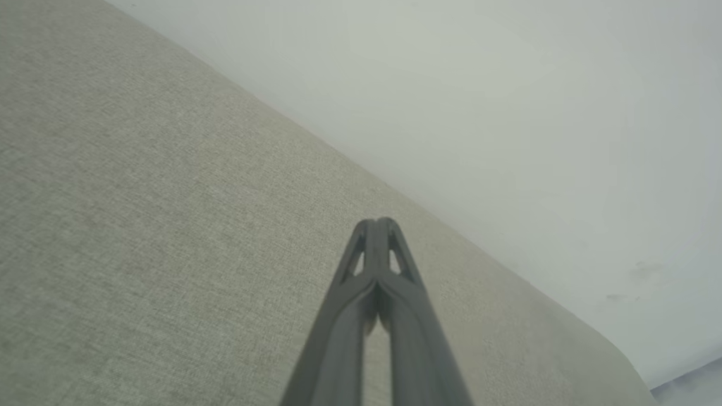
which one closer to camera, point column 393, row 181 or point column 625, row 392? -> I'd say point column 625, row 392.
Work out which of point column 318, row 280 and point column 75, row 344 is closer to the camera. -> The closer one is point column 75, row 344.
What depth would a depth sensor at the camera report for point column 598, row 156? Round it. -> I'd estimate 58cm.
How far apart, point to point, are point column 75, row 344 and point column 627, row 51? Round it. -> Best guess: 69cm.
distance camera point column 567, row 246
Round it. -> Roughly 69cm from the viewpoint.
